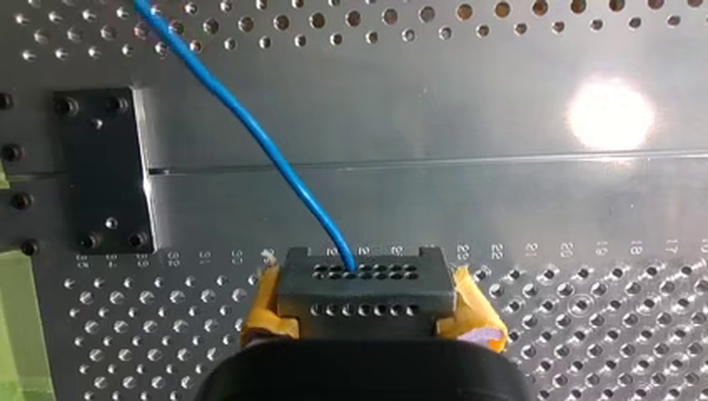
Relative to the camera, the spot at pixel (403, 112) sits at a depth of 28.7 centimetres.
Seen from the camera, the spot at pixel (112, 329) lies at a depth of 33.0 centimetres.
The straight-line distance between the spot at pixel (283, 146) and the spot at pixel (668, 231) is 23.0 centimetres.
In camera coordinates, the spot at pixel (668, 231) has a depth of 29.2 centimetres.
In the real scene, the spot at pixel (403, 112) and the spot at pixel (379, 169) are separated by 3.5 centimetres, point to point.
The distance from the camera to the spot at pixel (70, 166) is 30.3 centimetres.
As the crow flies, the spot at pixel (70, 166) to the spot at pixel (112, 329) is 10.9 centimetres.
